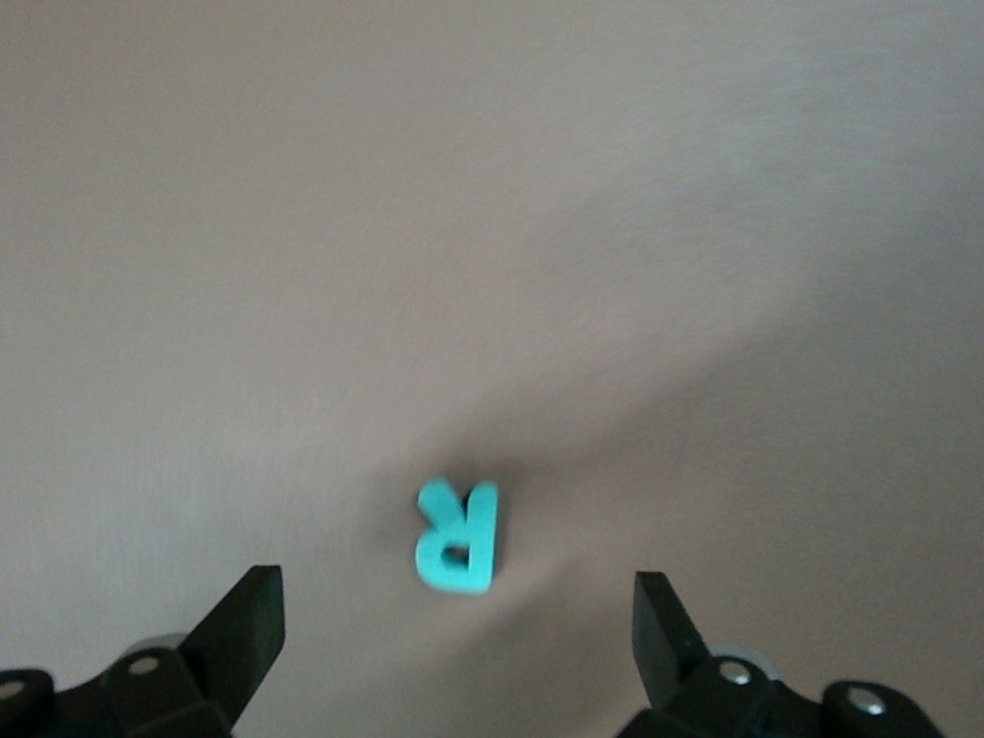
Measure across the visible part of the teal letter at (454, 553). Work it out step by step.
Real span ~ 3.0 cm
Edge pixels: (452, 591), (458, 500)
Apparent span = sqrt((458 - 452)**2 + (591 - 500)**2) = 91 px
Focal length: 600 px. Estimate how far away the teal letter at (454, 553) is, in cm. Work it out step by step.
Distance = focal length * real span / apparent span = 600 * 3.0 / 91 = 19.8 cm
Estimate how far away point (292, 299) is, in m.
0.199
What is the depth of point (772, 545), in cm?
19.6
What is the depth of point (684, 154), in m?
0.193
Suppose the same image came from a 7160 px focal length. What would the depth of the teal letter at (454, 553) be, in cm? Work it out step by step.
Distance = focal length * real span / apparent span = 7160 * 3.0 / 91 = 236.0 cm
